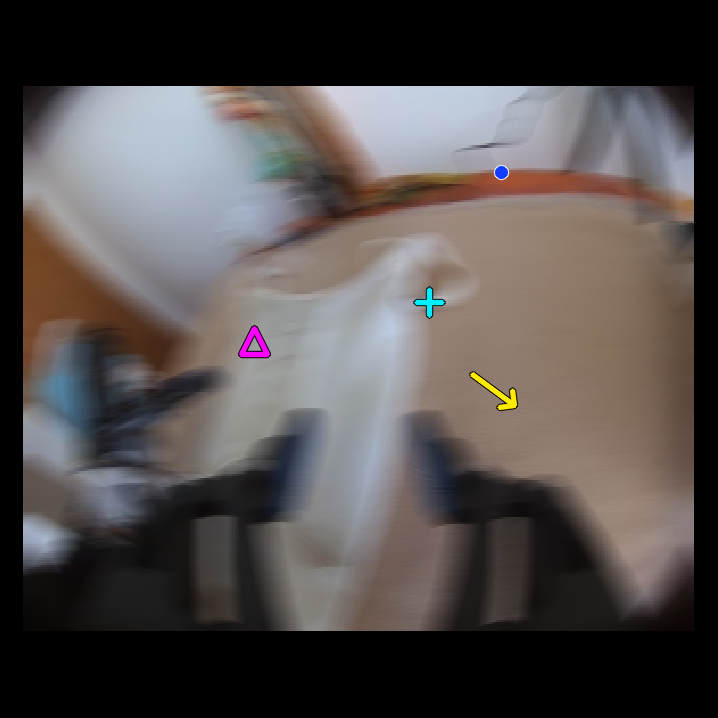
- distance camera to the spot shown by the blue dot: 24 centimeters.
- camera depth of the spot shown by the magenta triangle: 25 centimeters.
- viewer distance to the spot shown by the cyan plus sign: 18 centimeters.
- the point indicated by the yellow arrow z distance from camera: 12 centimeters.
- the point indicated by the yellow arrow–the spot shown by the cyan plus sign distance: 9 centimeters.
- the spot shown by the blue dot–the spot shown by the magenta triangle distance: 36 centimeters.
